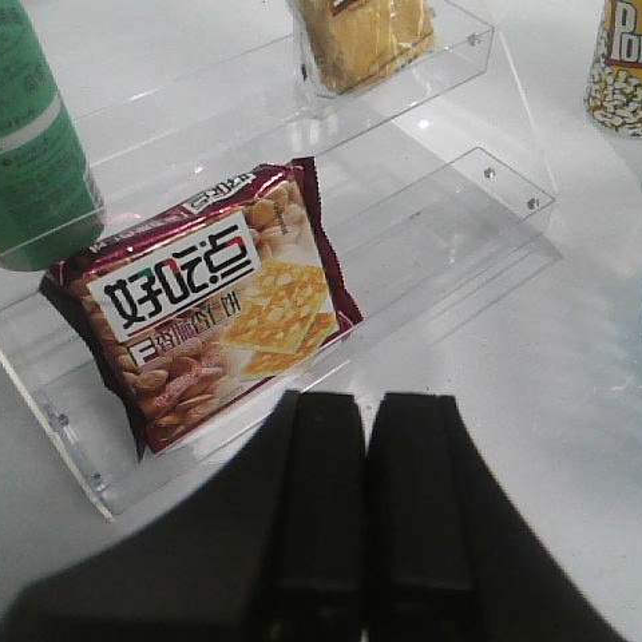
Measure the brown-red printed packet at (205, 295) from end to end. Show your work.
Physical span ≈ 13.3 cm
Edge pixels: (97, 363), (322, 224)
Apparent span = √((322 - 97)² + (363 - 224)²) = 264 px
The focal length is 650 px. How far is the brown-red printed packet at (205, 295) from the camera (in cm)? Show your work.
Distance from the camera = focal length × physical span / apparent span = 650 × 13.3 / 264 = 32.7 cm
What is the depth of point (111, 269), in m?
0.295
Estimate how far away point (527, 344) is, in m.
0.420
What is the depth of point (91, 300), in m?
0.294
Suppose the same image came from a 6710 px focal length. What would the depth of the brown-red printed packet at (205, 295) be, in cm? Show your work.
Distance from the camera = focal length × physical span / apparent span = 6710 × 13.3 / 264 = 338.0 cm
